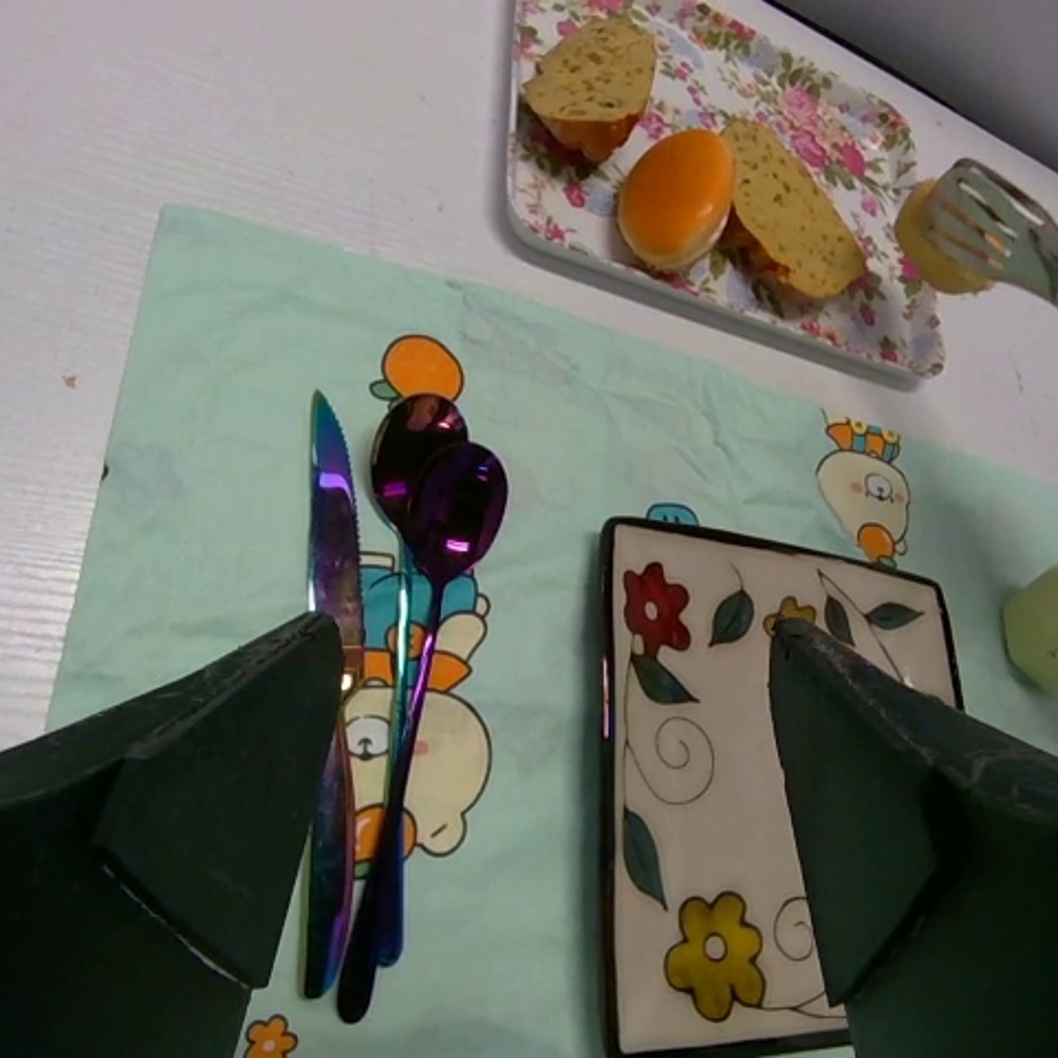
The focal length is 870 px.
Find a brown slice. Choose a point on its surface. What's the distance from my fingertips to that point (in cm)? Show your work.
Where the fingertips would meet: at (551, 635), depth ≈ 14.9 cm
Brown slice: at (792, 236), depth ≈ 47.2 cm
Ahead = object depth - fingertip depth = 47.2 - 14.9 = 32.3 cm
Right of the fingertips ≈ 12.0 cm
Down from the fingertips ≈ -18.1 cm
Total distance = √(ahead² + right² + down²) = √(32.3² + 12.0² + (-18.1)²) = 38.9 cm
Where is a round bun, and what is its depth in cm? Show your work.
Position in the image: (675, 197)
Opposite edges: (631, 247), (728, 150)
Size in the image = √((728 - 631)² + (247 - 150)²) = 137 px
True size ≈ 6.6 cm
Depth = focal length · true size / size in the image = 870 · 6.6 / 137 = 41.9 cm
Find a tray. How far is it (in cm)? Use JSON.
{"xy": [719, 71], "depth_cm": 52.4}
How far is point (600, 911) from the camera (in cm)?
32.1
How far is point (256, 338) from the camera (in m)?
0.34
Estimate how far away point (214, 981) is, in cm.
9.9
